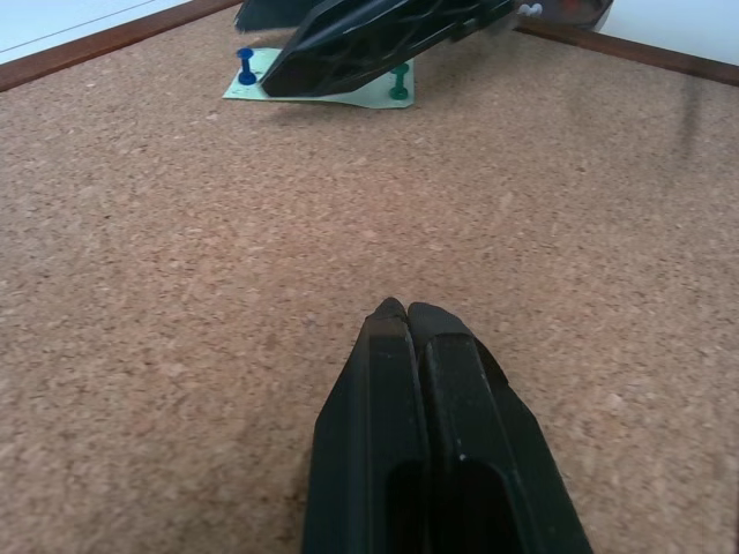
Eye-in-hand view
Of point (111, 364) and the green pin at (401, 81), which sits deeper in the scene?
green pin at (401, 81)
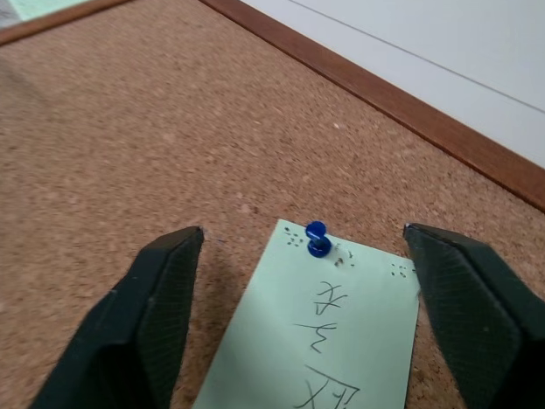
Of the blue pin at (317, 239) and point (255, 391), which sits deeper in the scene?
blue pin at (317, 239)
